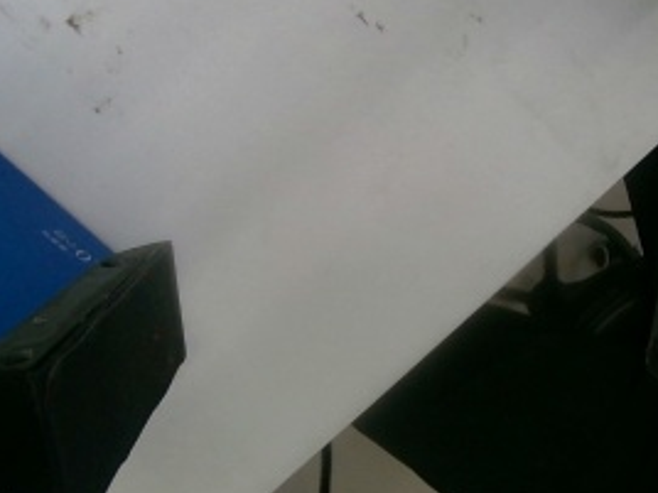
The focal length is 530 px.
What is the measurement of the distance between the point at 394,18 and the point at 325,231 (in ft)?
0.432

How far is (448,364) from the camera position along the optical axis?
46.9 cm

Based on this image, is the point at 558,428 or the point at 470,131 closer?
the point at 470,131

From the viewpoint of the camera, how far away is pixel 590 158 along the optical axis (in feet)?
1.025

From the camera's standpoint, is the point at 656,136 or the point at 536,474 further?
the point at 536,474

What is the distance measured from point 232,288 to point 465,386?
0.799 ft

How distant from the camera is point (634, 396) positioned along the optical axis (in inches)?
18.21

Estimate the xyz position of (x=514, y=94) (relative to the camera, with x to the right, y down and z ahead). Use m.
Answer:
(0.110, -0.091, 0.308)

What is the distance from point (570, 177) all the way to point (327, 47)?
0.165 metres

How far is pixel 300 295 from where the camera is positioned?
1.090 feet

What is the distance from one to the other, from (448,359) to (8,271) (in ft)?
1.135

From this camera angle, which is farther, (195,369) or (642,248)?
(642,248)

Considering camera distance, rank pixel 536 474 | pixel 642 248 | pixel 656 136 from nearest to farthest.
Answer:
pixel 656 136 < pixel 536 474 < pixel 642 248

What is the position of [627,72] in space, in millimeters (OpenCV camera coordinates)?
(178, -104, 304)

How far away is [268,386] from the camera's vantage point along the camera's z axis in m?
0.342

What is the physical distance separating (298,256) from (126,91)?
139 millimetres

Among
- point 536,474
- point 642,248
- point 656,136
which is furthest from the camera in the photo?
point 642,248

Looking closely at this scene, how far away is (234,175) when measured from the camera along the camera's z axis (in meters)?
0.322

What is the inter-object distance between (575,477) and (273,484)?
273 mm

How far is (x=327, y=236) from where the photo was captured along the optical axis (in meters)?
0.326

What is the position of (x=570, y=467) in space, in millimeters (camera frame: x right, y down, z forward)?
(210, 192, 453)

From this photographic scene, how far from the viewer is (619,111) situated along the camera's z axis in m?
0.307

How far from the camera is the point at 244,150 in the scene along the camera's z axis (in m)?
0.319
